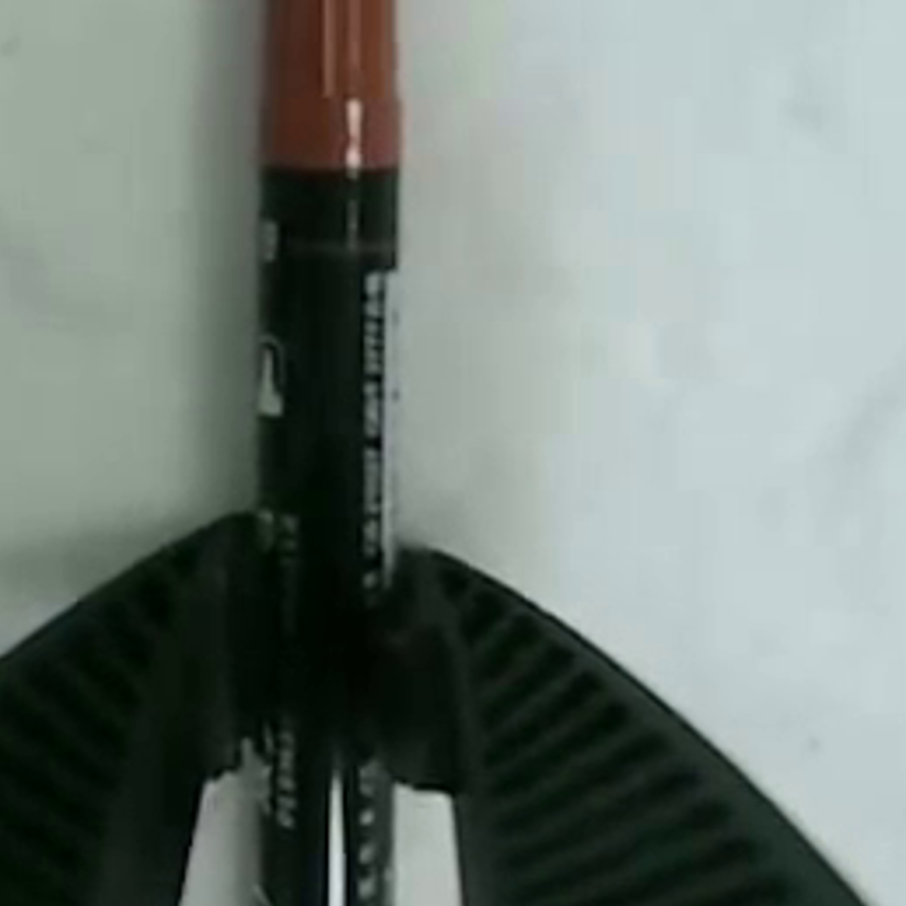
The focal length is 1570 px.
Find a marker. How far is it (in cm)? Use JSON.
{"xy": [330, 15], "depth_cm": 12.2}
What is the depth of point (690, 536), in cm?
13.9
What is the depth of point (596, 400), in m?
0.14
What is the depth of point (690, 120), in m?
0.13
